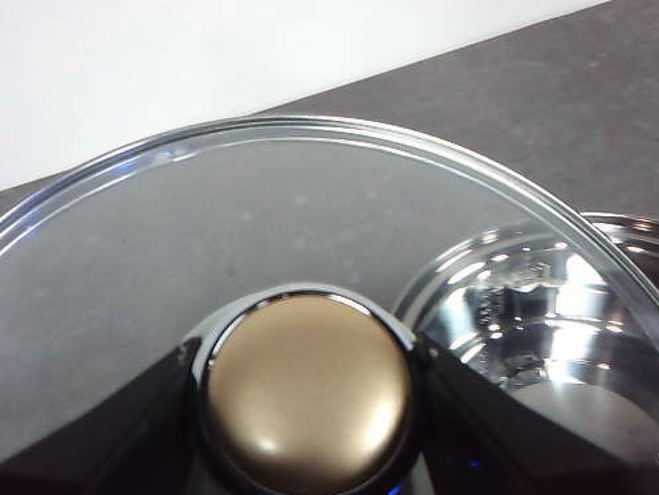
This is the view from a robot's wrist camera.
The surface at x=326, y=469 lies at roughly 10.2 cm from the camera.
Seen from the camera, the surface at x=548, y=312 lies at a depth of 35.0 cm.
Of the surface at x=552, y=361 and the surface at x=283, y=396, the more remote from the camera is the surface at x=552, y=361.
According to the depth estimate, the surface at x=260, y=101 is 81.9 cm from the camera.
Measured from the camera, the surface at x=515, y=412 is 9.6 cm away.
